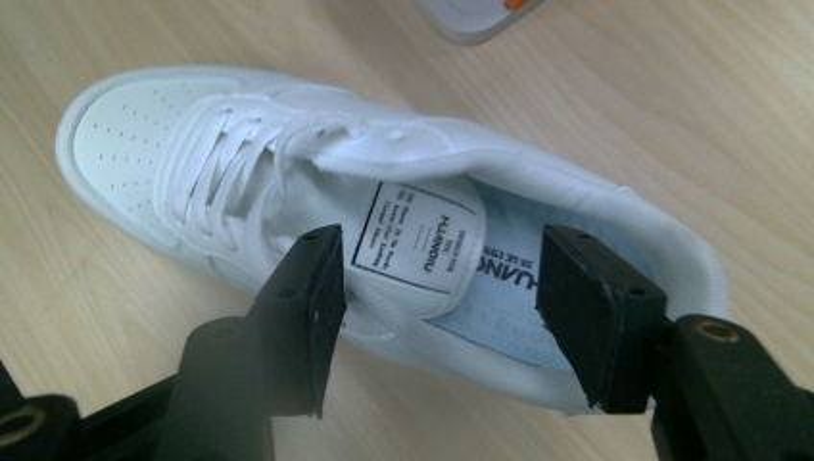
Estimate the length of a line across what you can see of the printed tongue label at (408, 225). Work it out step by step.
Physical size: about 4.3 cm
Opposite edges: (369, 212), (478, 250)
Size in pixels = sqrt((478 - 369)^2 + (250 - 212)^2) = 115 px
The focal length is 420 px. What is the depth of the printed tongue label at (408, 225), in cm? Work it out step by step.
Distance = focal length * physical size / size in pixels = 420 * 4.3 / 115 = 15.7 cm
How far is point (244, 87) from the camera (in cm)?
16.8
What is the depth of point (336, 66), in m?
0.230
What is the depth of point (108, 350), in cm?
23.0
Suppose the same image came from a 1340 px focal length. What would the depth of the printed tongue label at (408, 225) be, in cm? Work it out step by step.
Distance = focal length * physical size / size in pixels = 1340 * 4.3 / 115 = 50.1 cm
